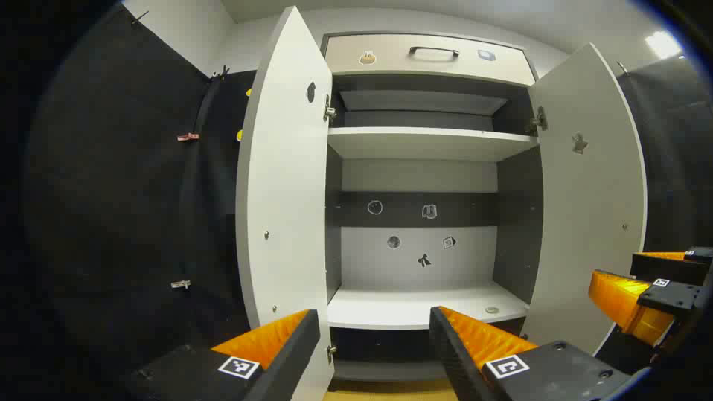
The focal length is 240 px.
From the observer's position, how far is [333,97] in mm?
526

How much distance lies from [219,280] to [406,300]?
0.82 metres

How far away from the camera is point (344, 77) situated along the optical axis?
48.6 centimetres

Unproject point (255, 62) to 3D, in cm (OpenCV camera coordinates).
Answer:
(-56.7, -84.6, 100.5)

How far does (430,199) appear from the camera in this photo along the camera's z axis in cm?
69.9

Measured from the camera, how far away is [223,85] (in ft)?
3.17

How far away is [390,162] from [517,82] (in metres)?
0.46

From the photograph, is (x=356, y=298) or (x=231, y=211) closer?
(x=356, y=298)

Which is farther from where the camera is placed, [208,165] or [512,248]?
[208,165]

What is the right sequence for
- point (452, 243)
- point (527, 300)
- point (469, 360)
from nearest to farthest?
point (469, 360)
point (527, 300)
point (452, 243)

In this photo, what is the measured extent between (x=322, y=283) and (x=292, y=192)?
9.12 inches

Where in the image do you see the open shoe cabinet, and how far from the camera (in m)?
(420, 304), 0.527 m

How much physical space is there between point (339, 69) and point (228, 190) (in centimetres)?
76.7

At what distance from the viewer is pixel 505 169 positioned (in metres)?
0.60

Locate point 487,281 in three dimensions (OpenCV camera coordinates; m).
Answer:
(0.413, 0.298, 0.639)

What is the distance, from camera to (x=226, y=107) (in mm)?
960

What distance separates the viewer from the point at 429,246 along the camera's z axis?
693 millimetres

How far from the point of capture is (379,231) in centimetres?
71.1
